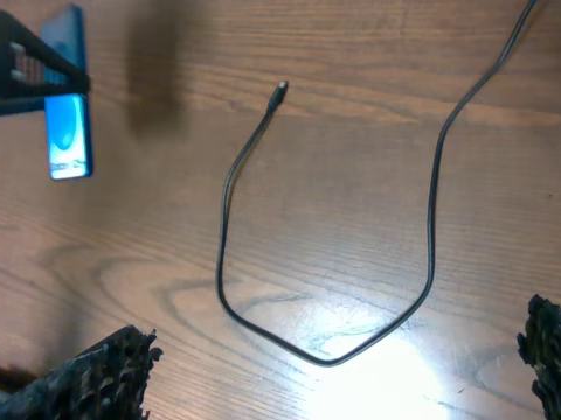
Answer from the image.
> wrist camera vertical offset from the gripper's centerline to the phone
Up by 1.3 cm
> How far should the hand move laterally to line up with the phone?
Left by 23.6 cm
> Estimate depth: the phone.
Around 34.4 cm
